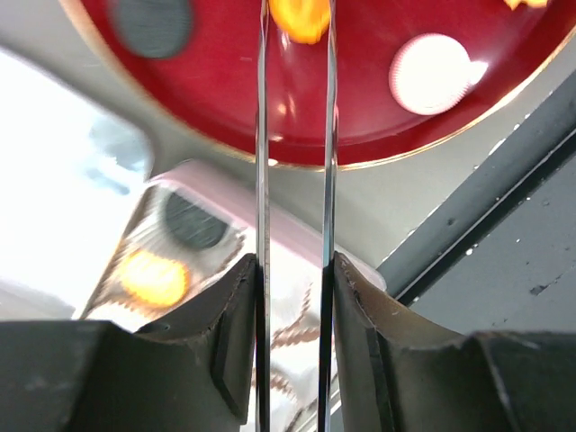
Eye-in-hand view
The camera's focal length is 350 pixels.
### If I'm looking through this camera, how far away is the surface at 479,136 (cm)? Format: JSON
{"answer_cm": 22.6}

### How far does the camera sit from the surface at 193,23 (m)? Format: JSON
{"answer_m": 0.205}

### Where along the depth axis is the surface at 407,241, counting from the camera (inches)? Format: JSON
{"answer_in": 10.3}

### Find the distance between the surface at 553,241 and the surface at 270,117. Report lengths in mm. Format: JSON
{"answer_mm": 213}

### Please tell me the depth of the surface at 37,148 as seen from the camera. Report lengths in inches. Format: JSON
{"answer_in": 9.8}

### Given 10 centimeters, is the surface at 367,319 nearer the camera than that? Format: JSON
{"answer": true}

